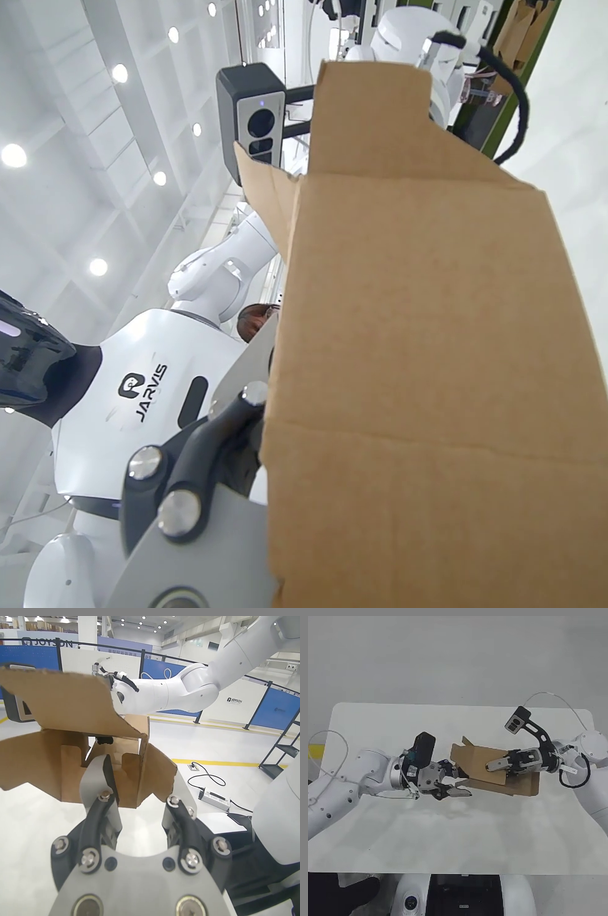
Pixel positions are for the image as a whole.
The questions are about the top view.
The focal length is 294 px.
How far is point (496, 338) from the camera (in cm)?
6.2
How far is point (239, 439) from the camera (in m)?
0.073
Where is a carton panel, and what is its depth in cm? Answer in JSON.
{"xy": [441, 368], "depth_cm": 6.1}
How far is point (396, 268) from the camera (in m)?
0.072
